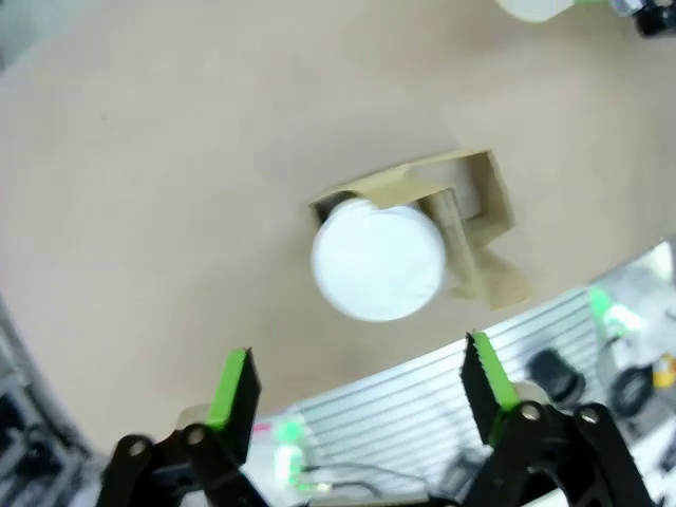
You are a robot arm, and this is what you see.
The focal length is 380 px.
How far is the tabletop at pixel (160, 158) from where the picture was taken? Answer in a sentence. It's roughly 0.412 m from the lens.
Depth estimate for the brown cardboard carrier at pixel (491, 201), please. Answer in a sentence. That's 0.399 m.
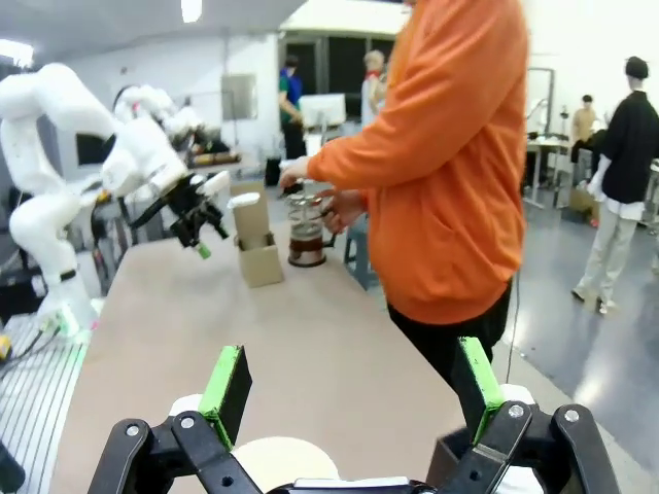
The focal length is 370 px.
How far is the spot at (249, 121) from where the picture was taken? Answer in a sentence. It's roughly 6.194 m from the lens.
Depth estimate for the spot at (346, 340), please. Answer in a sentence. That's 0.649 m.
